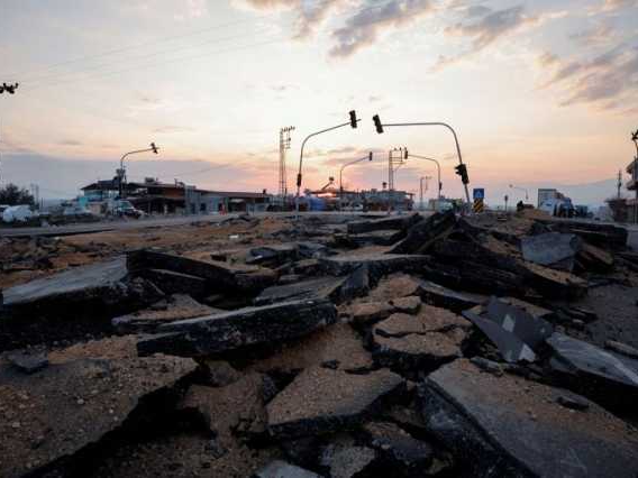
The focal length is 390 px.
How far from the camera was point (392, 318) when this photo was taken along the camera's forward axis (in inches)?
155

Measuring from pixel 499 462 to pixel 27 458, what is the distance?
8.45ft

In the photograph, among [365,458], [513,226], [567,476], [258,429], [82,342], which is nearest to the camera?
[567,476]

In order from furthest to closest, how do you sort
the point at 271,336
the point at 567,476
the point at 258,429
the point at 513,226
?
the point at 513,226
the point at 271,336
the point at 258,429
the point at 567,476

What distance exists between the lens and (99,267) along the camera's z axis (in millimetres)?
6083

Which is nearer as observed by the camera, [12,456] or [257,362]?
[12,456]

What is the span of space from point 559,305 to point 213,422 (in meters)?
4.91

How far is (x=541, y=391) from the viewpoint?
2.84m

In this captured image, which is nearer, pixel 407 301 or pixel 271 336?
pixel 271 336

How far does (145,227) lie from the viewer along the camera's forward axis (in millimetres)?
21393

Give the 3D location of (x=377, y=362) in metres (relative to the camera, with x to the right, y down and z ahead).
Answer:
(0.50, 1.05, 3.33)

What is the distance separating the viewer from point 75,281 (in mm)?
5092

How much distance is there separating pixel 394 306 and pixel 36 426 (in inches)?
124

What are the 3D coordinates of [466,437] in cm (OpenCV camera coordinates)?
(87, 117, 232)

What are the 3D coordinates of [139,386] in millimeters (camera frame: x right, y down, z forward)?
(-1283, 1058, 2802)

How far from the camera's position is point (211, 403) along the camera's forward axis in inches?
120

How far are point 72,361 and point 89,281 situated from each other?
6.42 feet

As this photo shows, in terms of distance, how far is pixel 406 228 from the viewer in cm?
836

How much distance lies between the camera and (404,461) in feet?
7.58

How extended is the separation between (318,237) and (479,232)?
5410 millimetres

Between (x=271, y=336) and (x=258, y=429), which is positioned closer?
(x=258, y=429)

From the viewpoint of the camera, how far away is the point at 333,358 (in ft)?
11.4

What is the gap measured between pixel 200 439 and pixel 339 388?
1.06 m
